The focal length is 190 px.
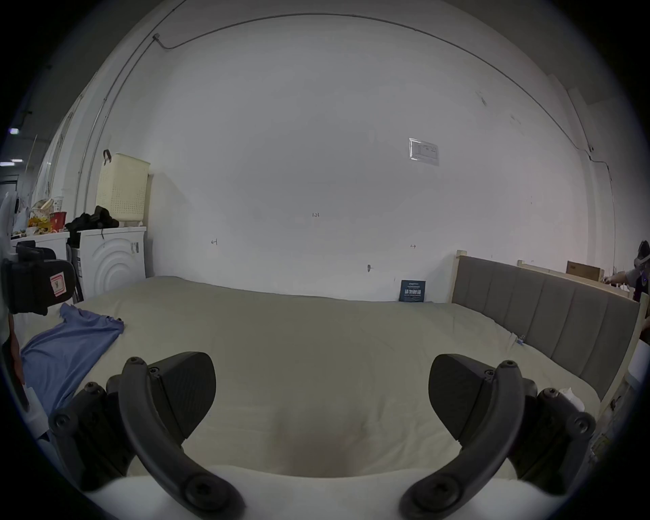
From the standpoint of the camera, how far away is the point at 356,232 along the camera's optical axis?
3.589 ft

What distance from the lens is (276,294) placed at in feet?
3.425

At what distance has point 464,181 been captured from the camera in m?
1.039

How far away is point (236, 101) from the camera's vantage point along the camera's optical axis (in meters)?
0.968

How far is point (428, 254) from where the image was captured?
1.107 metres

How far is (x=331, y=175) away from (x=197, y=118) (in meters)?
1.150

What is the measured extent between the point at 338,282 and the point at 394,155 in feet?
2.821

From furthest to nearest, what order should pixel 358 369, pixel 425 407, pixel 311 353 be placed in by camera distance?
pixel 311 353, pixel 358 369, pixel 425 407

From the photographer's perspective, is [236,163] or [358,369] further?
[236,163]

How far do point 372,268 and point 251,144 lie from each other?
1.086 meters

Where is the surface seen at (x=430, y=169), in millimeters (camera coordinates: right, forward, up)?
(679, 1037, 589)

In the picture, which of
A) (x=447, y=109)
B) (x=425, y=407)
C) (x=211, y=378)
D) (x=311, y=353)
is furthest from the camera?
(x=447, y=109)

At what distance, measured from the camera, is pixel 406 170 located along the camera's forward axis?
1.041 metres

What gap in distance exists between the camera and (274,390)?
0.358 m

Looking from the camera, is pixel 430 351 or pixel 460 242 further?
pixel 460 242

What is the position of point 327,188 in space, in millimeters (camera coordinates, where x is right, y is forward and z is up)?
(15, 1059, 415)

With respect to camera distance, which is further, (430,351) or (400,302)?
(400,302)

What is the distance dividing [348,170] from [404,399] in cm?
109.9

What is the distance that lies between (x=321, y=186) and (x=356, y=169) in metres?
0.239

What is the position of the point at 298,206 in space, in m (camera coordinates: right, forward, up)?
(-0.155, 1.073, 0.314)

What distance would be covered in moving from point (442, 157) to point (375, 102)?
0.579 meters

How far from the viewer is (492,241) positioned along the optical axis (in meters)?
1.082

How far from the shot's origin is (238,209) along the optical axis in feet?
3.526
